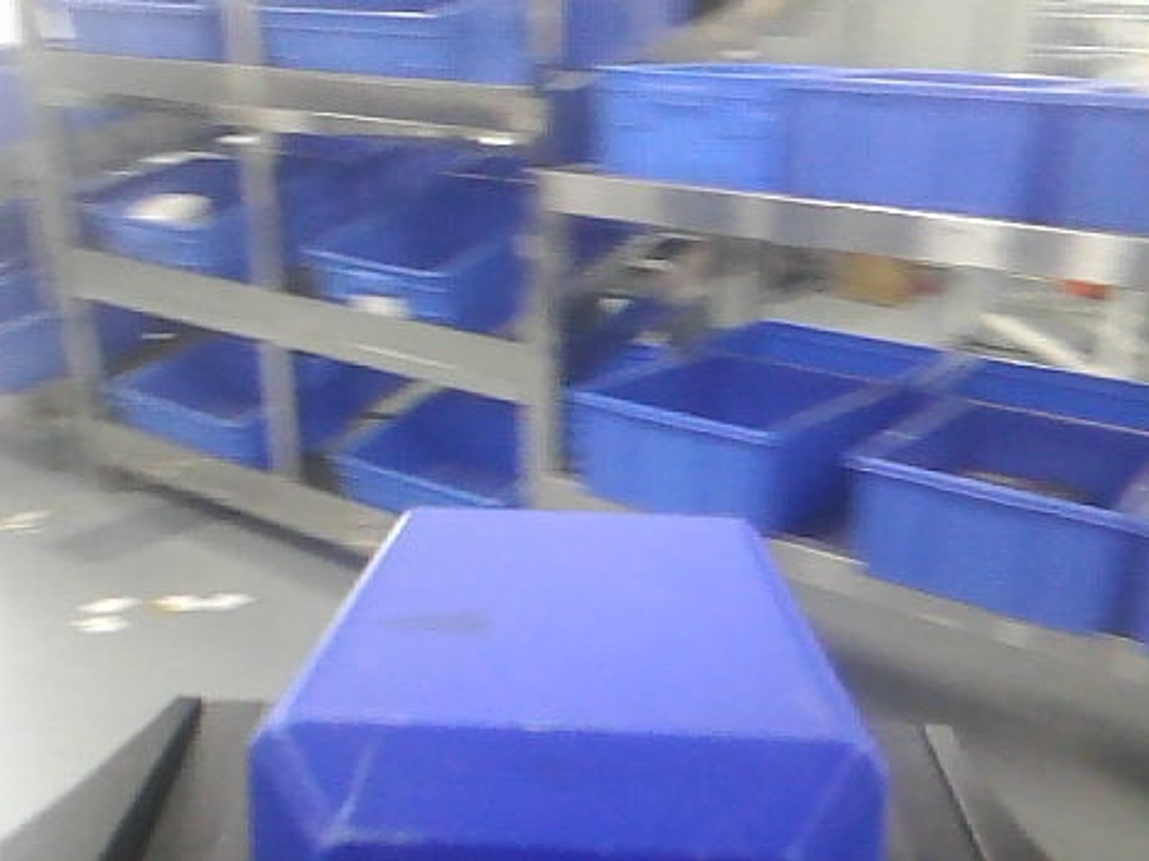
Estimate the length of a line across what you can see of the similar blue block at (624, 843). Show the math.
Real size ≈ 4.3 cm
Endpoints: (254, 843), (882, 843)
Apparent size = 882 - 254 = 628 px
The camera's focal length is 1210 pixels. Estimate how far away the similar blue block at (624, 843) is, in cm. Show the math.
Distance = focal length × real size / apparent size = 1210 × 4.3 / 628 = 8.3 cm
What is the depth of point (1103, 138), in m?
1.408
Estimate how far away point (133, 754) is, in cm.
10.3
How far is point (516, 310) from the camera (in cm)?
212.1
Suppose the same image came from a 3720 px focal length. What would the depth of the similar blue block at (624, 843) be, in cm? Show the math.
Distance = focal length × real size / apparent size = 3720 × 4.3 / 628 = 25.5 cm
